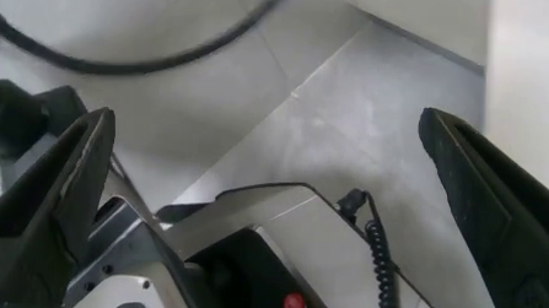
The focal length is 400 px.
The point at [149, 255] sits 16.6 inches from the camera.
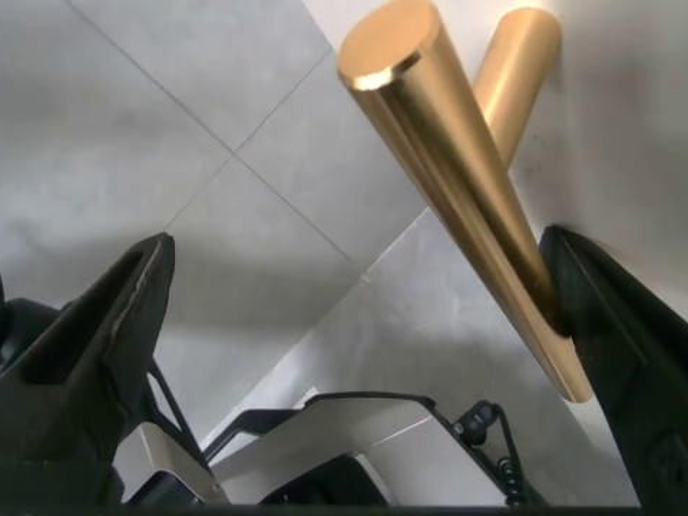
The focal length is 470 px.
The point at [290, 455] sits 27.4 inches from the camera.
